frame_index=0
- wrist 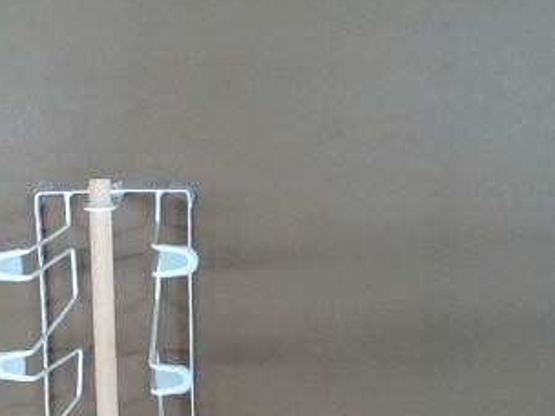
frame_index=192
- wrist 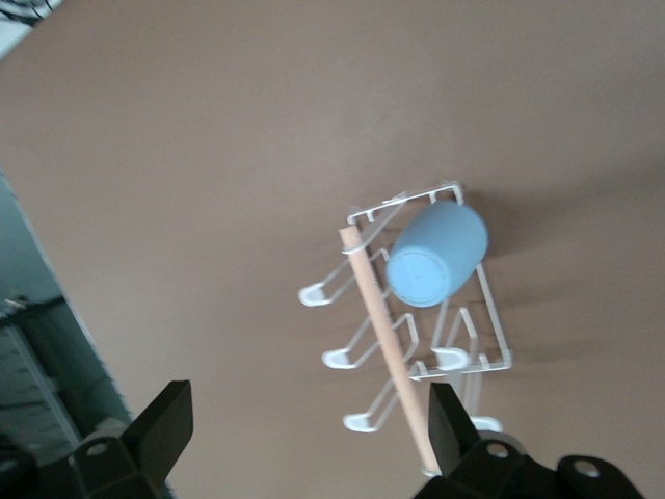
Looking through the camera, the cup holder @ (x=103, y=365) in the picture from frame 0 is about 43 cm away.
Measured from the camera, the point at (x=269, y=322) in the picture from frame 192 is 60 cm away.
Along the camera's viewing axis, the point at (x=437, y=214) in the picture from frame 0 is 65 cm out.
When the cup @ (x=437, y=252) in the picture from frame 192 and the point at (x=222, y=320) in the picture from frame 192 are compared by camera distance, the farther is the point at (x=222, y=320) in the picture from frame 192.
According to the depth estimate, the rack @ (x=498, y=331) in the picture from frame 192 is 47 cm from the camera.
